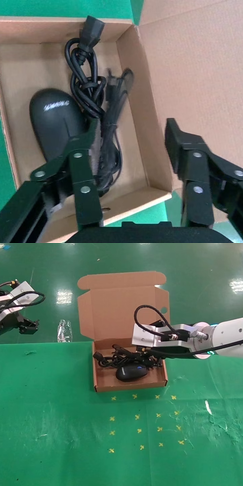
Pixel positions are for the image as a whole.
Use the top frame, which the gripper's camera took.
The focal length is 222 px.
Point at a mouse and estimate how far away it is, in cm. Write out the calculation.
Location: (54, 119)
Opposite edges: (32, 130), (80, 110)
Apparent size = sqrt((80 - 32)^2 + (130 - 110)^2) = 52 px
Actual size ≈ 6.2 cm
Depth = focal length * actual size / apparent size = 222 * 6.2 / 52 = 26.5 cm
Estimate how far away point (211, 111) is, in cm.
29.0
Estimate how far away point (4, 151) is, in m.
0.266
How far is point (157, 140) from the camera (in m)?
0.322
